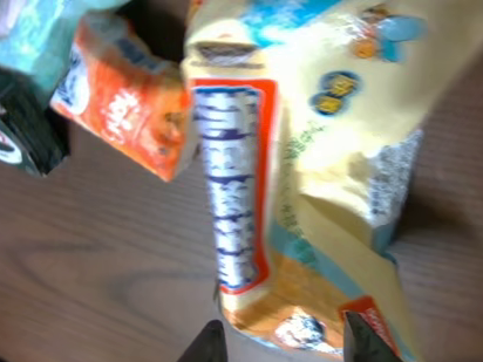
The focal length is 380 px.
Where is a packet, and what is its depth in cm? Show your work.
Pixel: (120, 94)
Edge pixels: (103, 140), (156, 58)
Apparent size = √((156 - 103)² + (140 - 58)²) = 98 px
Actual size ≈ 4.7 cm
Distance = focal length × actual size / apparent size = 380 × 4.7 / 98 = 18.2 cm
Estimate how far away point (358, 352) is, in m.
0.079
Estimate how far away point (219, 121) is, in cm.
12.0
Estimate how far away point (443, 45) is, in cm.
10.3
